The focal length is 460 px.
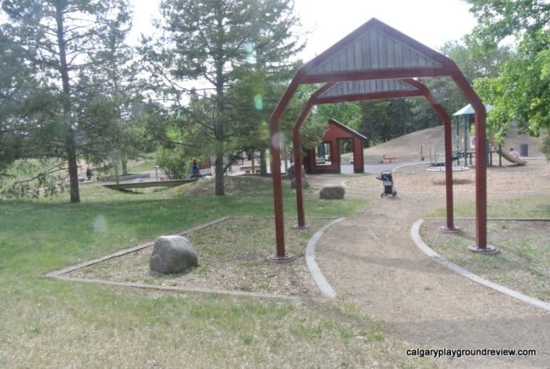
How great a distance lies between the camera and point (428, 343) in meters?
4.00

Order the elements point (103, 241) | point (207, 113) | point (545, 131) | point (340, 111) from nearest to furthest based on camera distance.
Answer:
1. point (103, 241)
2. point (207, 113)
3. point (545, 131)
4. point (340, 111)

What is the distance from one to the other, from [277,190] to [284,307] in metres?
2.55

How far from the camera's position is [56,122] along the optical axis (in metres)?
13.8

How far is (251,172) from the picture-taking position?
31.5 meters

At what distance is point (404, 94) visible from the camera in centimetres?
903

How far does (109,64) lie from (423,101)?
57442mm

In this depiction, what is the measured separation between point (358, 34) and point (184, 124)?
10.5 m

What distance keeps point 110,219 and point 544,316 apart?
9.76 metres

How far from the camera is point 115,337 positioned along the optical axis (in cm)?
420

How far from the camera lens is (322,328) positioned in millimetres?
4312

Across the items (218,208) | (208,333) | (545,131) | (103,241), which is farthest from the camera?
(545,131)

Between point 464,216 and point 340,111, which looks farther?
point 340,111

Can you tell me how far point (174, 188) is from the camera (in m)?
22.9

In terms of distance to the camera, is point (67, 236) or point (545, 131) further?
point (545, 131)

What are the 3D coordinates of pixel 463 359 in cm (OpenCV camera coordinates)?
(152, 141, 370)

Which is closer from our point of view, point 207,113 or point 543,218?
point 543,218

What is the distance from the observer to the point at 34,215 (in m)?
12.6

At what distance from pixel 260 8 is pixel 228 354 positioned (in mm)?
14488

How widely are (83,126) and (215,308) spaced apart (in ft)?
41.5

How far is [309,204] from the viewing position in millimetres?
13688

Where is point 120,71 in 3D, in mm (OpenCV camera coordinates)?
(-5338, -3912, 15867)

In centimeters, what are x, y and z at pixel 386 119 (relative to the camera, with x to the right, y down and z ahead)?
(1679, -978, 6881)
